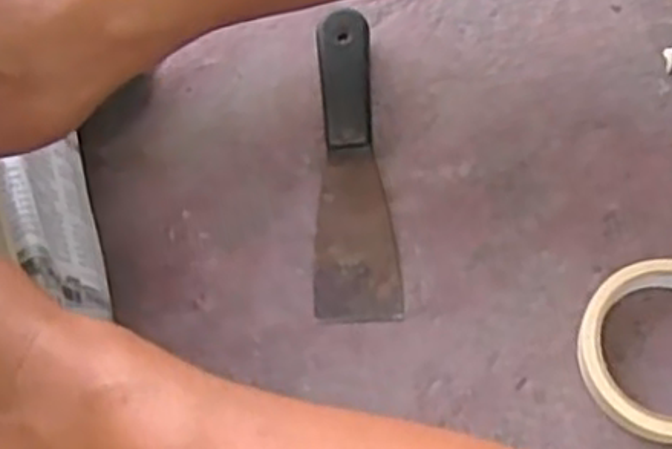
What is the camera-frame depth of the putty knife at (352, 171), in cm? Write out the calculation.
Opposite edges: (336, 8), (364, 325)
Real size parallel to the image plane ≈ 19.1 cm
Size in the image = √((364 - 336)² + (325 - 8)²) = 318 px
Focal length ≈ 940 px
Distance = focal length · real size / size in the image = 940 · 19.1 / 318 = 56.5 cm
